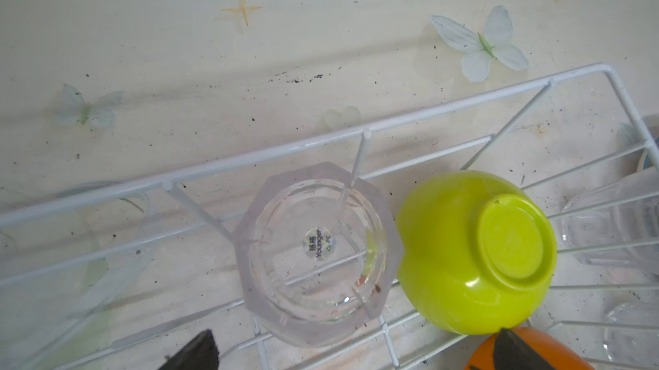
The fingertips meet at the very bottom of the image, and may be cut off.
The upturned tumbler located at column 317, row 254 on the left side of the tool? Yes
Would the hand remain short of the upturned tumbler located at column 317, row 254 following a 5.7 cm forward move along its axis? No
